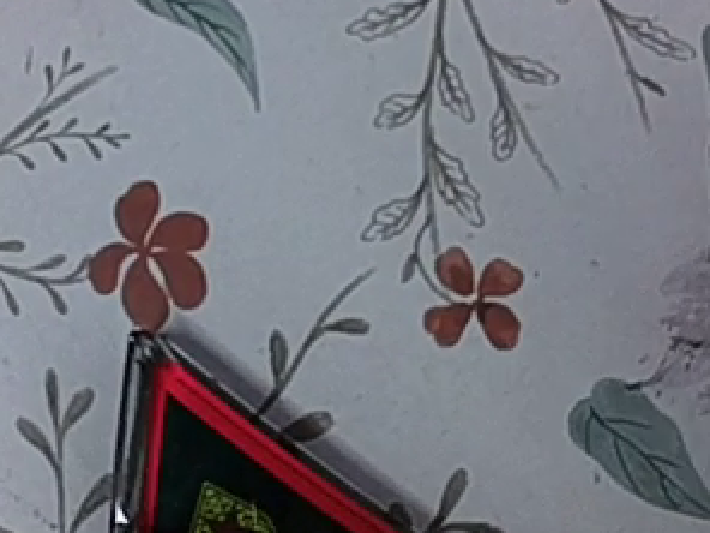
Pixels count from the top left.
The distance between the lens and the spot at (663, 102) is 114 mm.
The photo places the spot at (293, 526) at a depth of 107 mm.
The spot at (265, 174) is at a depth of 115 mm.
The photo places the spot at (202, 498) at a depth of 107 mm.
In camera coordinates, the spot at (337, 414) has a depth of 112 mm.
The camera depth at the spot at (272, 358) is 113 mm.
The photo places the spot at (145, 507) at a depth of 108 mm.
